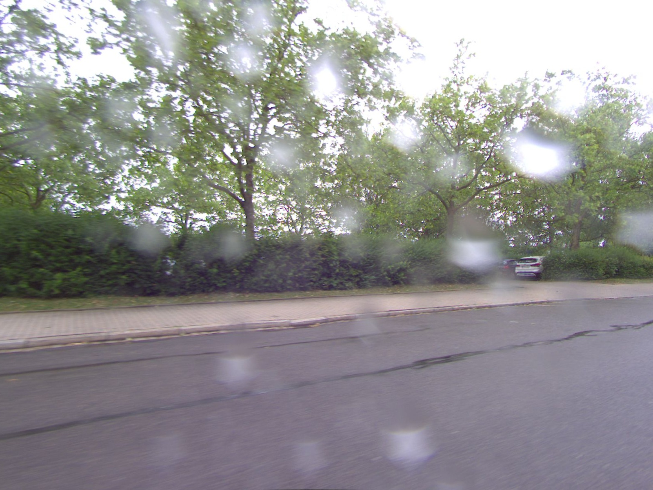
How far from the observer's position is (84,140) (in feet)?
34.3

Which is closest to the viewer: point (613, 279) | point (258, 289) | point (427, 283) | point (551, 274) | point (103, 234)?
point (103, 234)

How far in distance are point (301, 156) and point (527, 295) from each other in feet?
33.0

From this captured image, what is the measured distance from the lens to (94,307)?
9894 mm

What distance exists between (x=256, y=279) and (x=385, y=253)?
5.66 m

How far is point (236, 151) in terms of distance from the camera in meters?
11.1

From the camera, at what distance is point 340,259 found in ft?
51.5

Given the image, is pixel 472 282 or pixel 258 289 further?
pixel 472 282

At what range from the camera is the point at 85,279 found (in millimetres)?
11508

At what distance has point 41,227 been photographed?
10.9 meters

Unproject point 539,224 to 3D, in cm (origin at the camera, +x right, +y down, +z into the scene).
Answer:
(1736, -160, 3334)

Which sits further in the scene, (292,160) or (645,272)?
(645,272)

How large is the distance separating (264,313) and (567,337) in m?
6.45

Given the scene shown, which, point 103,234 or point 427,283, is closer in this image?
point 103,234

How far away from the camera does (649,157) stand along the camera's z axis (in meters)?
21.1

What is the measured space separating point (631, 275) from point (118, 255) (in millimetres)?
29070

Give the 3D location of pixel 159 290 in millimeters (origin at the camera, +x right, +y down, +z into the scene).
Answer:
(-5309, 1405, 12620)

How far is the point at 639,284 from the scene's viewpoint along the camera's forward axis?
20868mm

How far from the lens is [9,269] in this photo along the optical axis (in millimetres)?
10710

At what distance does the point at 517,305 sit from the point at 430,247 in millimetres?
5490

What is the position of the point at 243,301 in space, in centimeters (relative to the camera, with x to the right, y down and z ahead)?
(-248, 162, 1185)

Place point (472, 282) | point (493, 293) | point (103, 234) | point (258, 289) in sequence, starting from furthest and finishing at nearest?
point (472, 282) > point (493, 293) > point (258, 289) > point (103, 234)

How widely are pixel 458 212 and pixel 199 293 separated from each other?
955 inches
